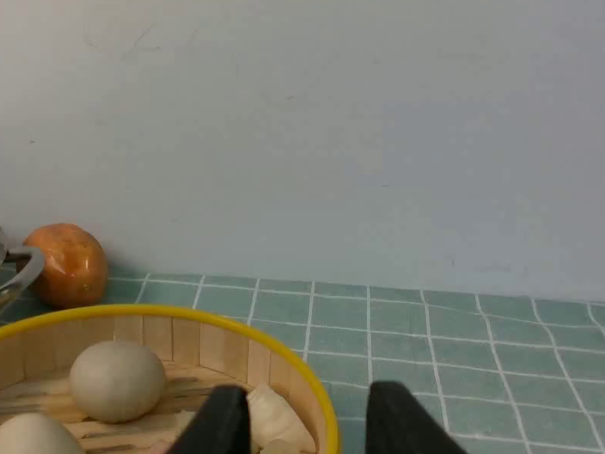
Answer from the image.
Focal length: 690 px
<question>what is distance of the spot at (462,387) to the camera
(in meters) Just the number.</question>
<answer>0.433</answer>
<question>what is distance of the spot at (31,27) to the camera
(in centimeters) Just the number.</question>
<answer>49.7</answer>
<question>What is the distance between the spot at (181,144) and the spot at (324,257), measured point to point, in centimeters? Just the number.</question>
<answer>14.2</answer>
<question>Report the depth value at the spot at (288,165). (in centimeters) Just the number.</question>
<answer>52.4</answer>
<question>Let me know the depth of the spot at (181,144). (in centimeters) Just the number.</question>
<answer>52.7</answer>
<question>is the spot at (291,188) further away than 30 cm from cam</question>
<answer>yes</answer>
